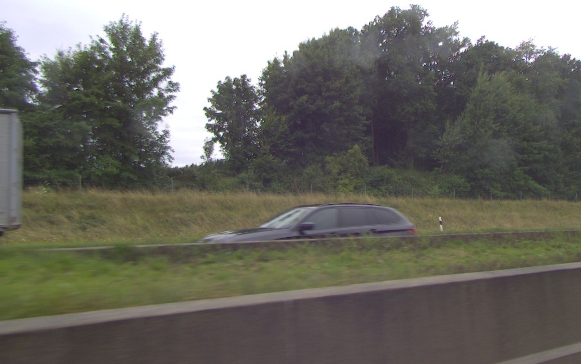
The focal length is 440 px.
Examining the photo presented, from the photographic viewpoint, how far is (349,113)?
51.2 meters

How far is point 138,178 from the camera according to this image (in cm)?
3707

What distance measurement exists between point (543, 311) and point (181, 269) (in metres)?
3.13

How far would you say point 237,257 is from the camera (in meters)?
4.74

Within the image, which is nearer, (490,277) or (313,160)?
(490,277)

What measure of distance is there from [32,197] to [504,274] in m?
12.8

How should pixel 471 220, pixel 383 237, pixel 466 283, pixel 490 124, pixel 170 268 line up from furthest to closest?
pixel 490 124 > pixel 471 220 > pixel 383 237 > pixel 170 268 > pixel 466 283

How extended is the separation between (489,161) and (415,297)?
56296 millimetres

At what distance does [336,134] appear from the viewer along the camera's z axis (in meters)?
54.1

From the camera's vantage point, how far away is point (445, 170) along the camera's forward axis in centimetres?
5570

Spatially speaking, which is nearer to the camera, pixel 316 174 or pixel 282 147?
pixel 316 174

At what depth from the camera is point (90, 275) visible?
3.90 m

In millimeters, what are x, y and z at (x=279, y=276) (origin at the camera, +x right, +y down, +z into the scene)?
(-80, 710, 3486)

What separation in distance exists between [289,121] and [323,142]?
20.4ft

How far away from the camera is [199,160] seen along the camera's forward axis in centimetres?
3932

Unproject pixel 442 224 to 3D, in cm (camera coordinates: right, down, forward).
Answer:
(231, 61, 659)

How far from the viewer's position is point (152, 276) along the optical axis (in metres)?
3.85

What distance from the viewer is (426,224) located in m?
6.61

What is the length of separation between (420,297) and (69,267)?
298 centimetres

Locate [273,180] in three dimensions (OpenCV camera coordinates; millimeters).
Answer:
(-1530, -161, 42760)

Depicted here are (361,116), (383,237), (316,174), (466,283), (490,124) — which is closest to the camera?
(466,283)

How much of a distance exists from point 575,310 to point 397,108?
5810 centimetres

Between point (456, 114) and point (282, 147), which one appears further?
point (456, 114)
